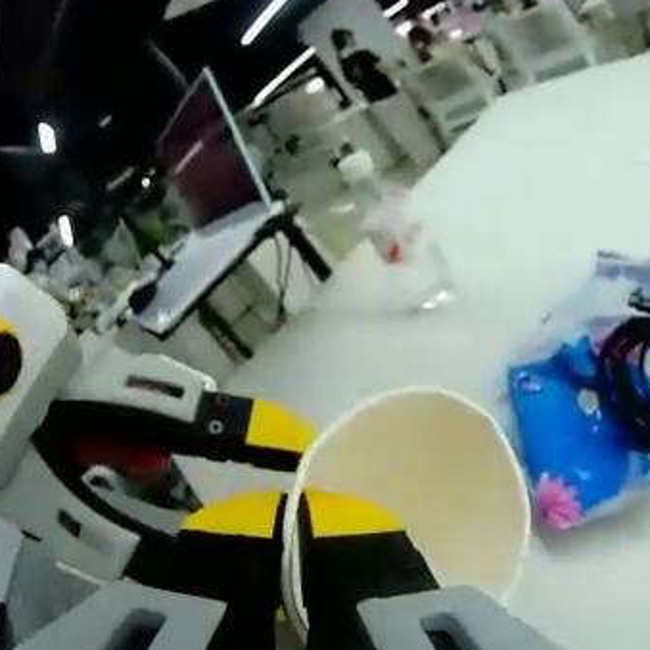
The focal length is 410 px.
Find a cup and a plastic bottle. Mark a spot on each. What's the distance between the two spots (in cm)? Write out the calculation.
Cup: at (409, 480), depth ≈ 12.1 cm
Plastic bottle: at (390, 229), depth ≈ 38.1 cm
Difference across the image ≈ 14.1 cm
Depth difference = 38.1 − 12.1 = 26.0 cm
Total distance = √(difference across the image² + depth difference²) = √(14.1² + 26.0²) = 29.6 cm
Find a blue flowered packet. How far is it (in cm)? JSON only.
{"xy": [581, 432], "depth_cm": 17.8}
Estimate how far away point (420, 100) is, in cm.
279.1
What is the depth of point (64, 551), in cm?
10.8
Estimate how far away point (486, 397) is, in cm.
28.0
